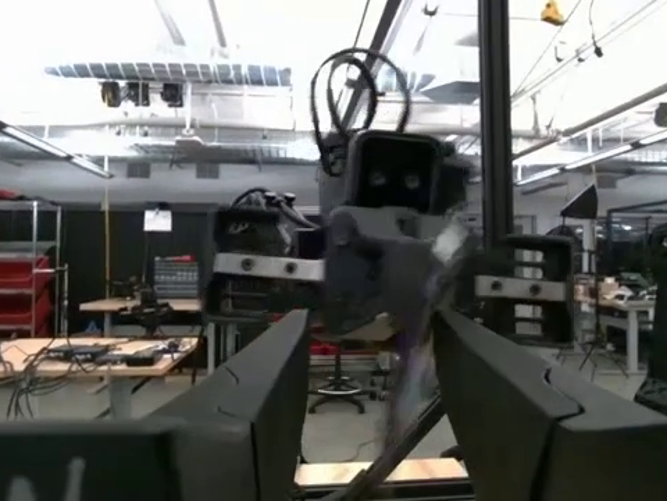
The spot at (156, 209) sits 478 centimetres from the camera.
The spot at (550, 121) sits 440 centimetres from the camera.
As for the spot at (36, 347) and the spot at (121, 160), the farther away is the spot at (121, 160).
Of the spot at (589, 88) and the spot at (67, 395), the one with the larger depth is the spot at (589, 88).
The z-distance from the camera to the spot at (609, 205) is 481 centimetres.
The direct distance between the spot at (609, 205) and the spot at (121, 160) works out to 531 centimetres.
